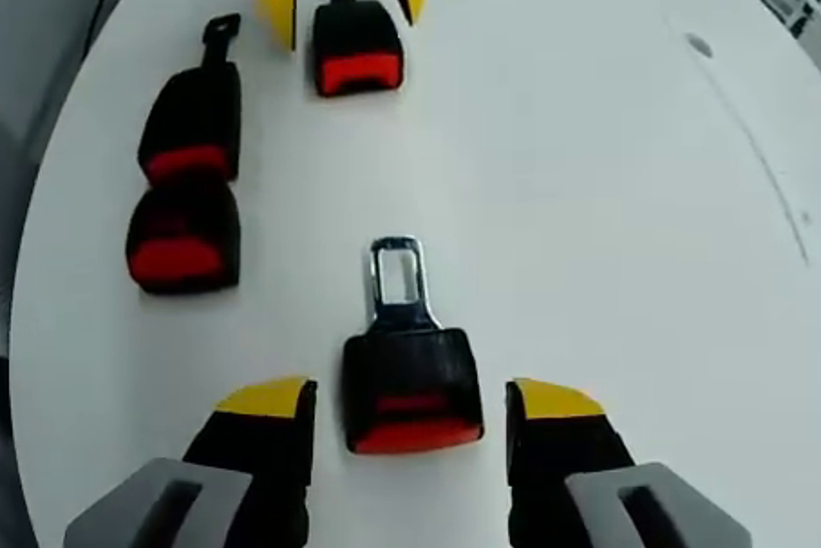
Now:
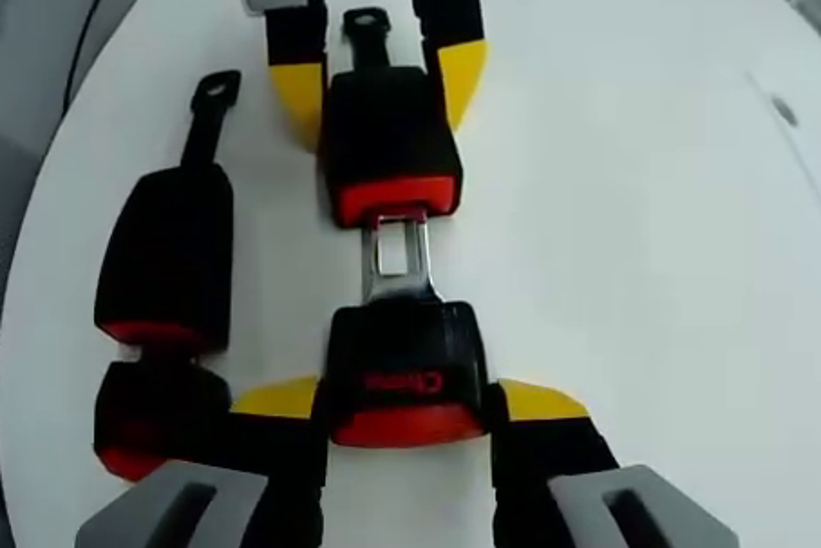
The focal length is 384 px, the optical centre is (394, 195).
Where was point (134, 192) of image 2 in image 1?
[167, 84]
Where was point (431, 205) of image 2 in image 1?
[382, 80]
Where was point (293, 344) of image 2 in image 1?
[286, 175]
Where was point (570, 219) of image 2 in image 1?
[487, 98]
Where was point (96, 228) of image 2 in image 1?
[125, 126]
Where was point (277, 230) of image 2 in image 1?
[273, 107]
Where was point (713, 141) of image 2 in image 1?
[618, 60]
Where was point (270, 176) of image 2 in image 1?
[267, 77]
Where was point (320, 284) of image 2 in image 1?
[305, 137]
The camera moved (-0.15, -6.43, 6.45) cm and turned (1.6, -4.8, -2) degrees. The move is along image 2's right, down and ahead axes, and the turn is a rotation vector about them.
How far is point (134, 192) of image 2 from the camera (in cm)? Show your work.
In image 1: (167, 84)
Lens distortion: too large to triangulate
Depth by eye ≈ 14.5 cm
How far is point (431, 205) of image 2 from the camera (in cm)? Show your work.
In image 1: (382, 80)
Lens distortion: small
With the camera's turn undone = (382, 80) rotated by (-1.6, 4.8, 2) degrees = (418, 92)
Parallax in y = 92 - 205 = -113 px
Pixels from centre = 92 - 195 = -103 px
Depth = (focal length * move down - pixels from centre * move ahead) / parallax = (384 * (-6.43) - (-103) * 6.45) / (-113) = (-2469.12 - (-664.35)) / (-113) = -1804.77 / (-113) = 16.0 cm
